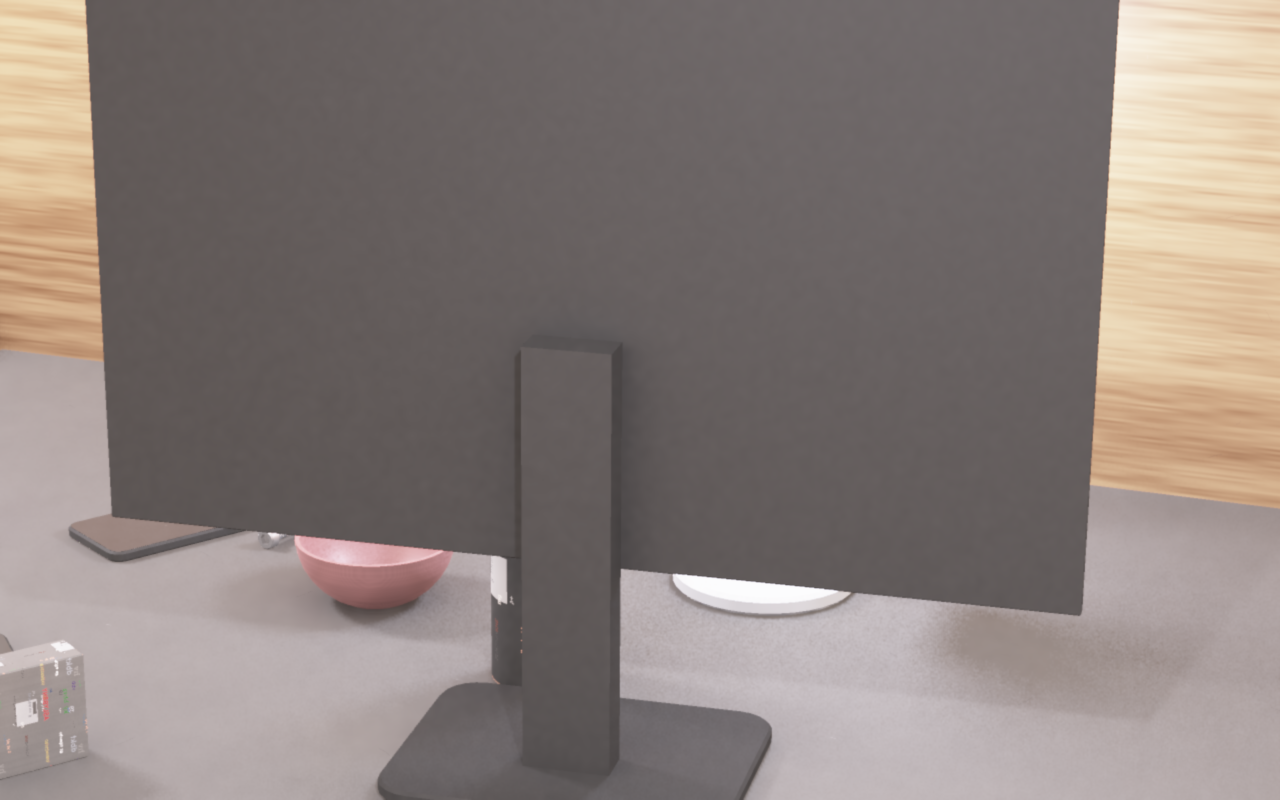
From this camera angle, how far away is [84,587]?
2.100 m

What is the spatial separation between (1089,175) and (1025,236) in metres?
0.050

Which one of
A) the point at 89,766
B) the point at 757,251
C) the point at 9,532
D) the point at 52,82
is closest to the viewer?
the point at 757,251

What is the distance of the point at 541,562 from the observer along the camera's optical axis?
1762mm

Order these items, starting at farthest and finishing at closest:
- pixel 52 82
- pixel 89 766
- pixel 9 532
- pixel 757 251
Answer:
pixel 52 82 → pixel 9 532 → pixel 89 766 → pixel 757 251

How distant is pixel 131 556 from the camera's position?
2148 mm

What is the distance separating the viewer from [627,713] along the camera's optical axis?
6.174ft

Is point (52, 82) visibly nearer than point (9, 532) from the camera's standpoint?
No

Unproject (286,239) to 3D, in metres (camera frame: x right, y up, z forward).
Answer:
(-0.212, 0.096, 1.766)

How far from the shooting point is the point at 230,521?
183.5 centimetres

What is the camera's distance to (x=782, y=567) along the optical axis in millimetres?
1753

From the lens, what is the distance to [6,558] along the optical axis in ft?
7.058

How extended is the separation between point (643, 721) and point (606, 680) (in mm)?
104

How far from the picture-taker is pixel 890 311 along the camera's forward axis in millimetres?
1687

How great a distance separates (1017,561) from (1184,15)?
630 millimetres

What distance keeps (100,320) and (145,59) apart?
85.9 centimetres

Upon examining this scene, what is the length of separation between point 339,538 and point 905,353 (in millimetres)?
379

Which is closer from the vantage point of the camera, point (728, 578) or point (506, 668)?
point (728, 578)

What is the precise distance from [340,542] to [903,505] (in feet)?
1.783

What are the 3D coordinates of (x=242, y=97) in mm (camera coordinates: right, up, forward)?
(-236, 179, 1745)

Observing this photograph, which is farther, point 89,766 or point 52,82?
point 52,82

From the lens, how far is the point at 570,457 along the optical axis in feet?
5.695

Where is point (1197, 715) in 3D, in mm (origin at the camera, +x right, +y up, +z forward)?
(362, -205, 1910)
